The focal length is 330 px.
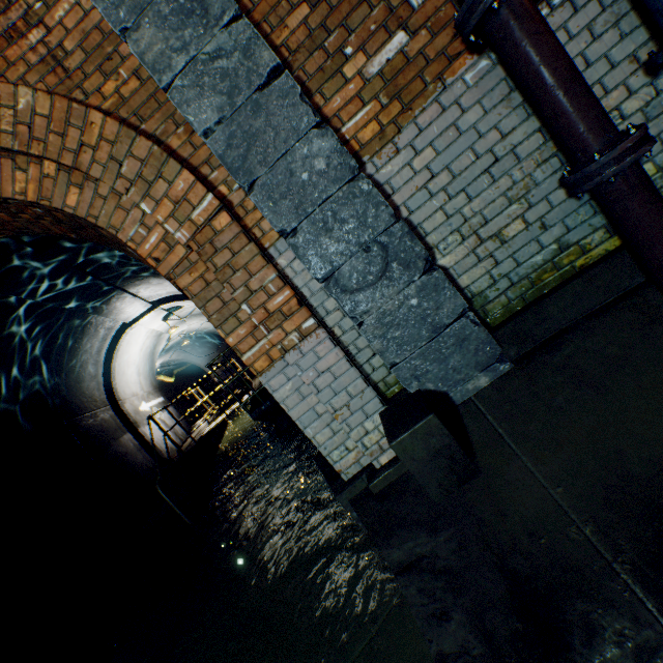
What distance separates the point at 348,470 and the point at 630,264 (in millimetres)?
2363

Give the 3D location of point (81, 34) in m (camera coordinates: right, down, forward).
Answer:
(-1.68, -2.00, 2.23)

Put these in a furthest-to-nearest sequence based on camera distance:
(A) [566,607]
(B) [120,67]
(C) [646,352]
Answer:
1. (B) [120,67]
2. (C) [646,352]
3. (A) [566,607]

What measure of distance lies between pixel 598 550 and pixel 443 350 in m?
1.22

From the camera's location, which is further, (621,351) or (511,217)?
(511,217)

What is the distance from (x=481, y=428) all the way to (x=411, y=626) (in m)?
1.14

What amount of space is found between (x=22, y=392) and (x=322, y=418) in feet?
21.2

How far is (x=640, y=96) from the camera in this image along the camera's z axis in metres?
1.87

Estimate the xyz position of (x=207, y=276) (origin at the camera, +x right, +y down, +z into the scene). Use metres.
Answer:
(-0.92, -0.41, 2.46)

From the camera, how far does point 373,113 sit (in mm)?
2172

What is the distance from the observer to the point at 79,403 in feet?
25.3

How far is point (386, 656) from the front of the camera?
175 cm

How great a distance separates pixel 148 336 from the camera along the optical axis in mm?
12086

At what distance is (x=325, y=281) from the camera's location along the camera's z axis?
2254 millimetres

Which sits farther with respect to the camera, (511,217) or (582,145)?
(511,217)

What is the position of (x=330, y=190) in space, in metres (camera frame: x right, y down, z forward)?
(0.00, -0.90, 2.12)

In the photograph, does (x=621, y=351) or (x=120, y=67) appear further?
(x=120, y=67)

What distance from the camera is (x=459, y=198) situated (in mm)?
2217

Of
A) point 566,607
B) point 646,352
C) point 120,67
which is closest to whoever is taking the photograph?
point 566,607

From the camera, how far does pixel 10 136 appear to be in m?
2.16

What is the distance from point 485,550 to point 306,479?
3.01 meters

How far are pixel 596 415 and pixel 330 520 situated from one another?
2.38 metres

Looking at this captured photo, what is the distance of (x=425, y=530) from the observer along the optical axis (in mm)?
1908
